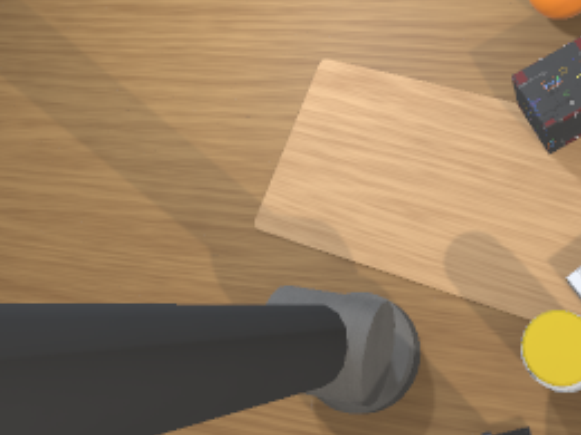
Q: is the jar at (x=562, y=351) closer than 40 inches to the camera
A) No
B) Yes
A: B
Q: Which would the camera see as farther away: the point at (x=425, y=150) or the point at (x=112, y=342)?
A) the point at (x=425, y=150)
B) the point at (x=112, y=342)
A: A
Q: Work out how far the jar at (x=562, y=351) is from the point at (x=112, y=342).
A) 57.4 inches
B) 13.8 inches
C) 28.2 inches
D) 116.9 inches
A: B
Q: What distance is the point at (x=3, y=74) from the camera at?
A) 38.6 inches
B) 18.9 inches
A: A
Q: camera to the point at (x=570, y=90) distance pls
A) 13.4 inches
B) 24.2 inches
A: B
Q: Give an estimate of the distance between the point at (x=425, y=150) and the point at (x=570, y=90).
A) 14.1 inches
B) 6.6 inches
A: B
